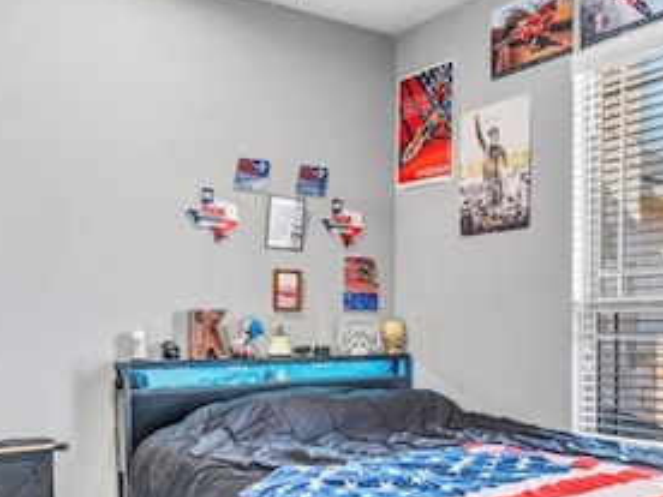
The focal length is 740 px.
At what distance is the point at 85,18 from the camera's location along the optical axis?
3700 millimetres

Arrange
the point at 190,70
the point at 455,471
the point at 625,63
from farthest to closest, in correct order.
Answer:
the point at 190,70 → the point at 625,63 → the point at 455,471

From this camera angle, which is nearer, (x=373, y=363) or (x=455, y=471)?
(x=455, y=471)

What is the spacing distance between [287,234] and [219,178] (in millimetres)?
473

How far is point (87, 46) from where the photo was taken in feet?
12.1

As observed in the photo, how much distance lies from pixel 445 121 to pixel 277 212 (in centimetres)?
109

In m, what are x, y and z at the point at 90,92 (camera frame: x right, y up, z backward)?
(-1.13, 0.72, -3.68)

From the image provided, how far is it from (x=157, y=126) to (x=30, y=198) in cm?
73

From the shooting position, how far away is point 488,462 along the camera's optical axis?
8.14ft

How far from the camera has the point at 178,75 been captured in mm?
3931

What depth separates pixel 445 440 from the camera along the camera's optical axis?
308cm

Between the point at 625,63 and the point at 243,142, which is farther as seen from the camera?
the point at 243,142

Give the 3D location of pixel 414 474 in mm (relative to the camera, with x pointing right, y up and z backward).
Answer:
(271, -735, -2307)

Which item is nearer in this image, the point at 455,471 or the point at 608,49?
the point at 455,471

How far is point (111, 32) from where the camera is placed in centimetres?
377

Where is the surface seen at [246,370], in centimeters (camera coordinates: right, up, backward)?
(-43, -64, -377)

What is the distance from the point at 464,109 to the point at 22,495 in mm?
2943

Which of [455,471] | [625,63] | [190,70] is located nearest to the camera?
[455,471]

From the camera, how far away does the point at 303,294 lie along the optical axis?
4.19 meters

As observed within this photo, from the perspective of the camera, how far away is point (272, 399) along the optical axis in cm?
336

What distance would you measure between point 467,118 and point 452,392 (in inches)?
59.9

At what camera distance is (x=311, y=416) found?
10.9 feet

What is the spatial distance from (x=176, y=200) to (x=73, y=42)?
85cm
